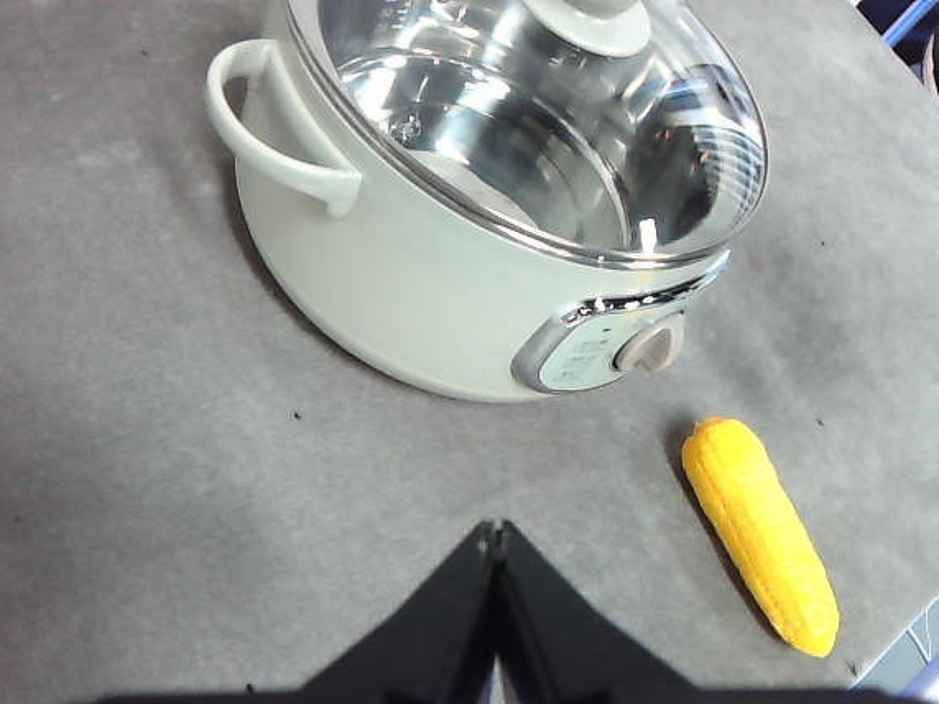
**Question:** Which is it in the photo: is the pot at (434, 280) to the left or to the right of the corn?
**Answer:** left

**Question:** Would you say the corn is narrower than 8.7 cm? Answer yes or no.
**Answer:** yes

**Question:** Is the pot at (434, 280) down or up from the corn, going by the image?
**Answer:** up

